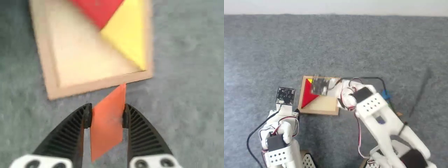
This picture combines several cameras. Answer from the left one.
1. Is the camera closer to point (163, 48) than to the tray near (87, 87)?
no
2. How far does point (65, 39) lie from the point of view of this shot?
6.4 inches
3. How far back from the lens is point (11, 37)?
5.9 inches
